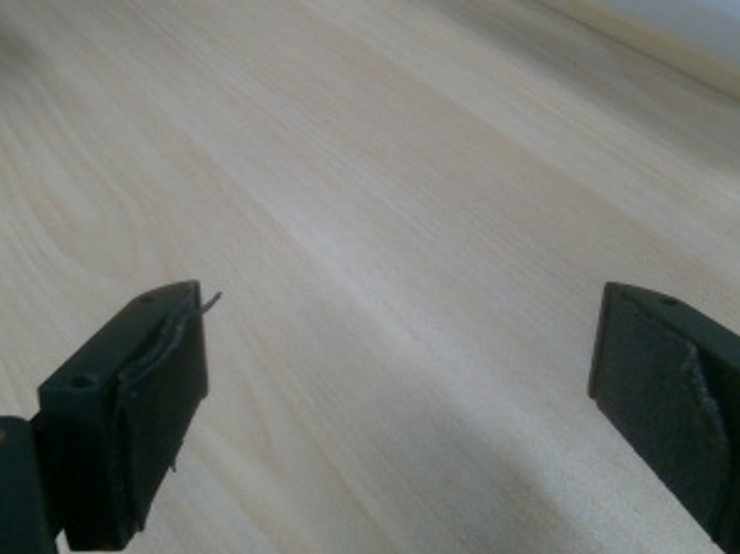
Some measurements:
the surface at x=659, y=283 z distance from camera - 156 mm
spatial distance the surface at x=659, y=283 to the surface at x=345, y=68 - 137 mm
the surface at x=134, y=139 camera distance - 200 mm
the surface at x=379, y=300 vs the surface at x=345, y=68 closest - the surface at x=379, y=300
distance camera to the surface at x=580, y=204 - 172 mm
closer: the surface at x=733, y=258 or the surface at x=102, y=490 - the surface at x=102, y=490
